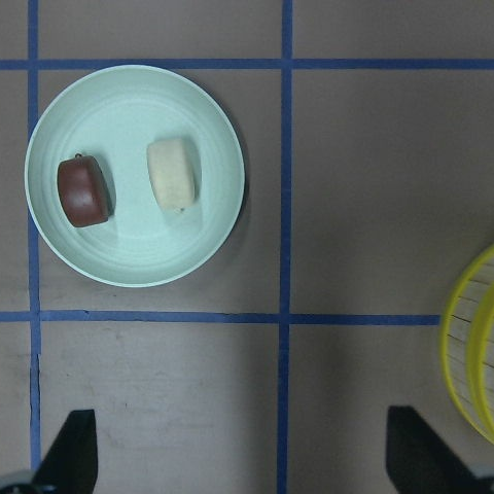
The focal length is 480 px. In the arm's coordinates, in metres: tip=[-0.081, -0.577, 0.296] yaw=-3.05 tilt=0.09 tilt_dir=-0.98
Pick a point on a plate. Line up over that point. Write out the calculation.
Plate: pixel (119, 108)
Going straight down, the gripper lands at: (227, 298)
Offset right in the picture ≈ -0.100 m
Offset up in the picture ≈ 0.182 m
Picture right, in the arm's axes = (cos(yaw), sin(yaw)) = (cos(-3.05), sin(-3.05)) = (-0.996, -0.091)
Picture up, in the arm's axes = (-sin(yaw), cos(yaw)) = (0.091, -0.996)
Move = offset right × picture right + offset up × picture up = -0.100 × (-0.996, -0.091) + 0.182 × (0.091, -0.996) = (0.116, -0.172) m
New position = tip + move = (-0.081, -0.577) + (0.116, -0.172) = (0.035, -0.749) m
Distance to move = √(0.116² + (-0.172)²) = 0.207 m
Lined up already (within 0.02 m)? 0.207 ≥ 0.02, so no
